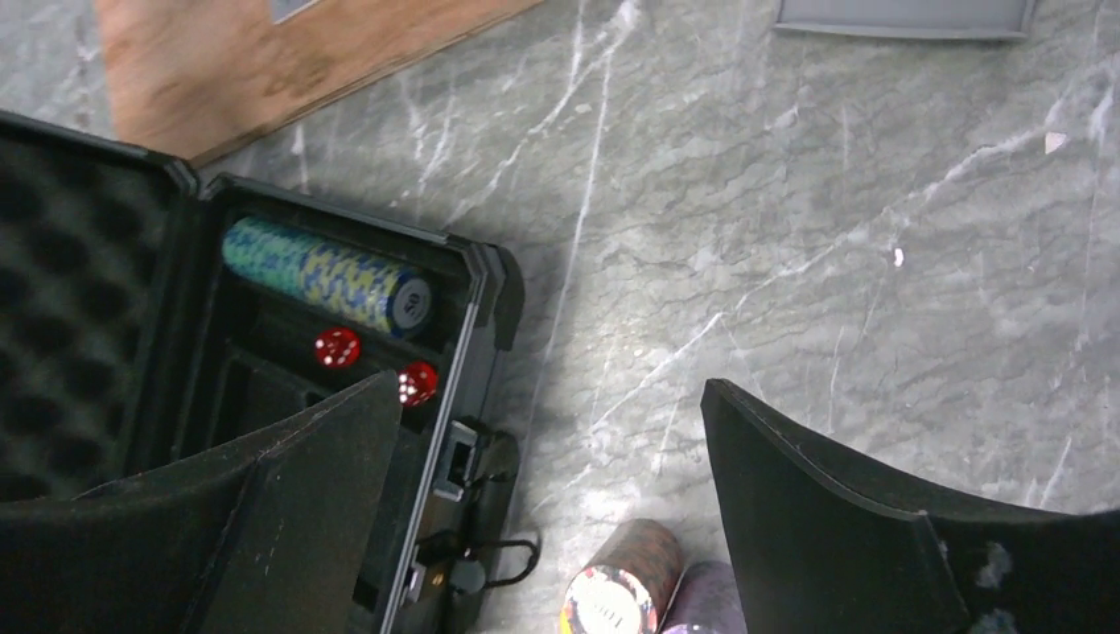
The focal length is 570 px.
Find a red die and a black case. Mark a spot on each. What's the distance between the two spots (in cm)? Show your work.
Red die: pixel (336, 344), depth ~ 33.2 cm
Black case: pixel (157, 362), depth ~ 36.0 cm
Gap in the image plane ~ 12.7 cm
Depth gap = 36.0 - 33.2 = 2.8 cm
Straight-line distance = sqrt(gap in the image plane**2 + depth gap**2) = sqrt(12.7**2 + 2.8**2) = 13.0 cm
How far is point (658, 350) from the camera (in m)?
0.297
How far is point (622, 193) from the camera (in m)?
0.306
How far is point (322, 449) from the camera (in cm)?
10.5
